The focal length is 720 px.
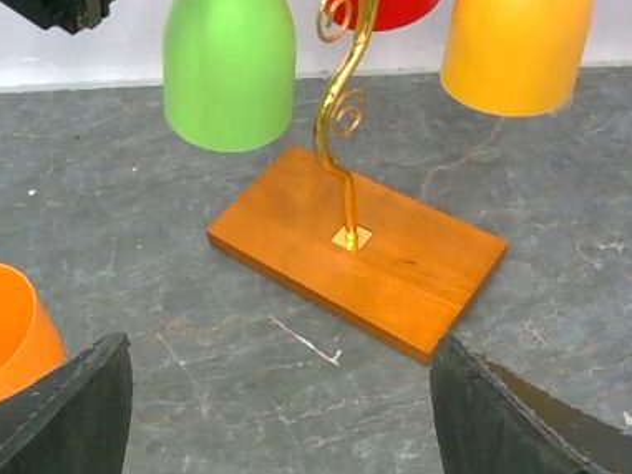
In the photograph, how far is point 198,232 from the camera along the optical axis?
0.617 m

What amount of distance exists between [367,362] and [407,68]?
1.120ft

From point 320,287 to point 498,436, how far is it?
1.456ft

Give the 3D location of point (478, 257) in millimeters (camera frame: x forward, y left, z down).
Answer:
(554, -124, 16)

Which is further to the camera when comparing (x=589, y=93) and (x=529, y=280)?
(x=589, y=93)

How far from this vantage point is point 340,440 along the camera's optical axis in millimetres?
486

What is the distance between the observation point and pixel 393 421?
19.37 inches

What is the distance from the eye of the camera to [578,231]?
58.7cm

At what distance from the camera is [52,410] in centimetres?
9.7

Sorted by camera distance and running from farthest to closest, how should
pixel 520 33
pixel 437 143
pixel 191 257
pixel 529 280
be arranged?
pixel 437 143, pixel 191 257, pixel 529 280, pixel 520 33

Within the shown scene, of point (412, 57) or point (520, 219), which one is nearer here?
point (520, 219)

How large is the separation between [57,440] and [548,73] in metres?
0.383

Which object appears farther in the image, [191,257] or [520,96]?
[191,257]

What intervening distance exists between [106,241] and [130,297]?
0.068 metres

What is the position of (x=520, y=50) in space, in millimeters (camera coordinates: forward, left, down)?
(408, -113, -104)

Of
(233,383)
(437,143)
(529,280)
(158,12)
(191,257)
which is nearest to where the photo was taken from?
(233,383)

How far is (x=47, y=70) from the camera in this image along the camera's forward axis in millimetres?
764

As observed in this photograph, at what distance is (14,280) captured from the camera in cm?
39.2

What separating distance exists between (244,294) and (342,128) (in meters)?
0.204

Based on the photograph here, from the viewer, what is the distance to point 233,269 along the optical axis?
58.7 centimetres

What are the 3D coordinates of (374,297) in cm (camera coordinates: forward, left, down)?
(53.6, -4.3, 4.6)

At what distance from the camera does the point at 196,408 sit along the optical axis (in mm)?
509

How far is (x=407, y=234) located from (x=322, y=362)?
124 mm
